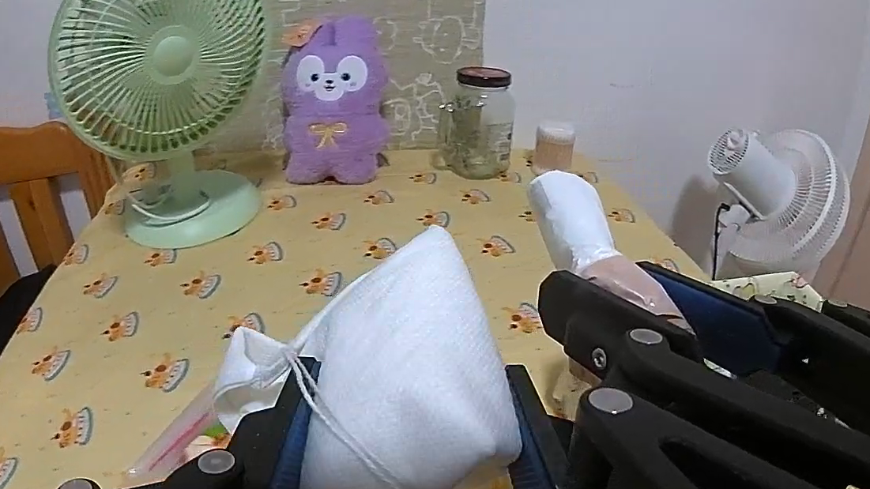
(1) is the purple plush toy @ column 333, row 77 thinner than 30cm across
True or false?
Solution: true
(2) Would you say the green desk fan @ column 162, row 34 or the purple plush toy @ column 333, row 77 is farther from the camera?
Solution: the purple plush toy
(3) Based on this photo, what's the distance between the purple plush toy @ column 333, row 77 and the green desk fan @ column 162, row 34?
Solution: ~26.6cm
